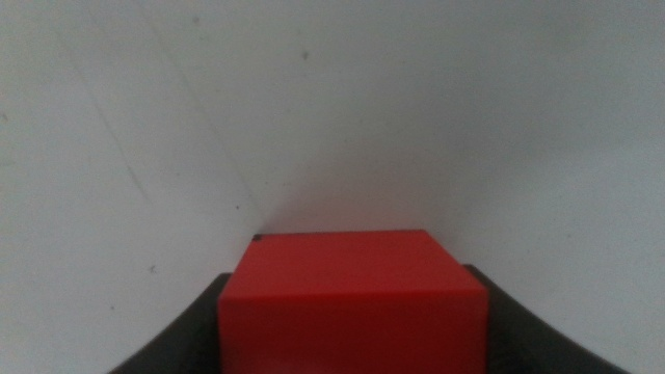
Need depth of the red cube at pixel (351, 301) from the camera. Roughly 0.09 m
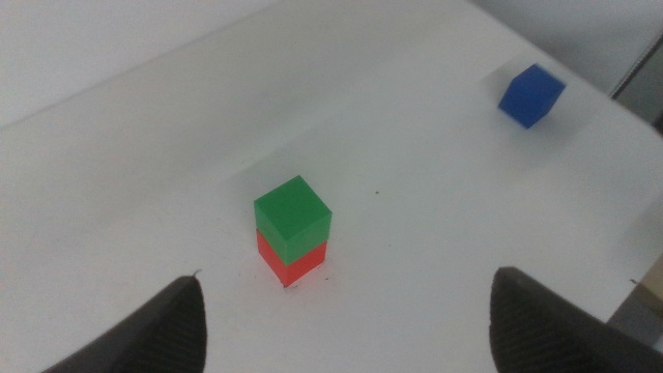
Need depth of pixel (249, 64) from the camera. Roughly 0.65 m
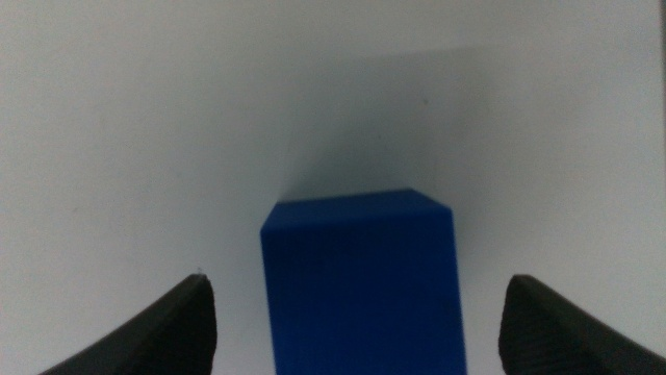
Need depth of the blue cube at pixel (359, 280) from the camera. Roughly 0.11 m
